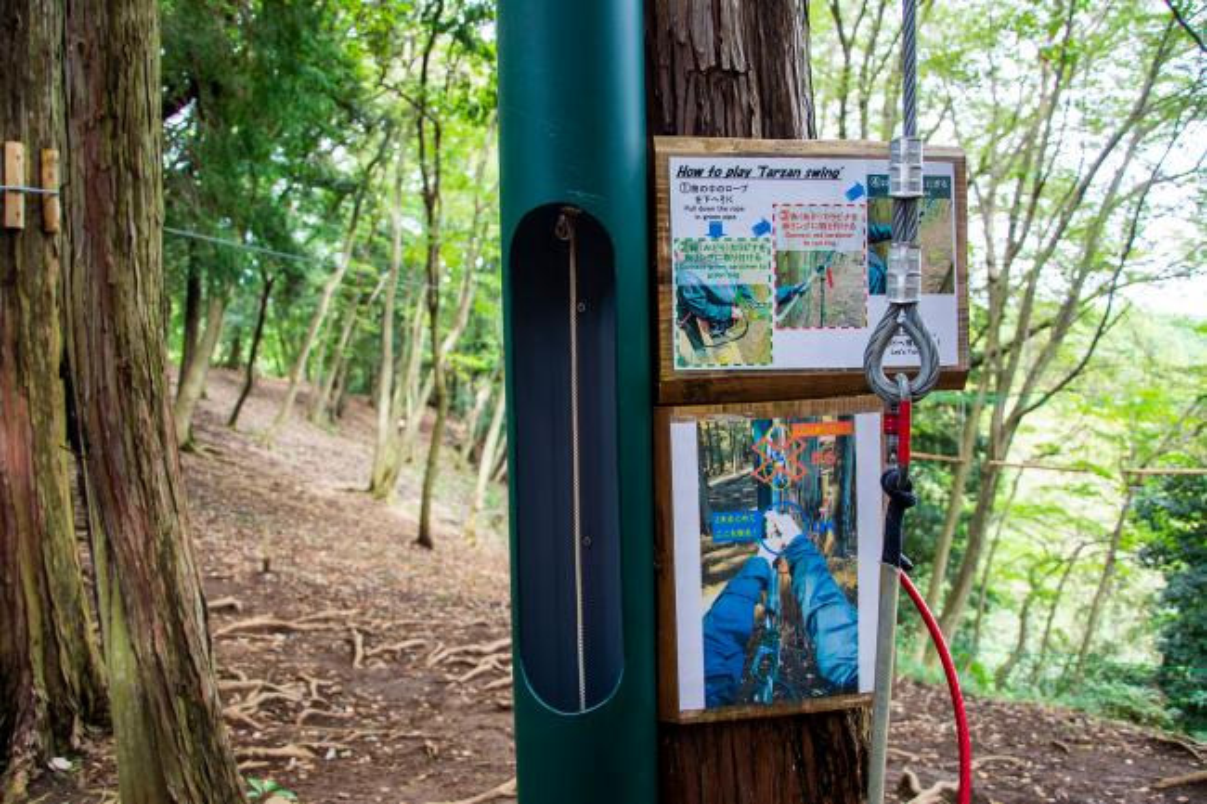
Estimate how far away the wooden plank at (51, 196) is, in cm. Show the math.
Edge pixels: (50, 148), (51, 234)
True span ≈ 37.4 cm
Span in pixels = √((51 − 50)² + (234 − 148)²) = 86 px
Focal length ≈ 860 px
Depth = focal length × true span ÷ span in pixels = 860 × 37.4 ÷ 86 = 374.0 cm
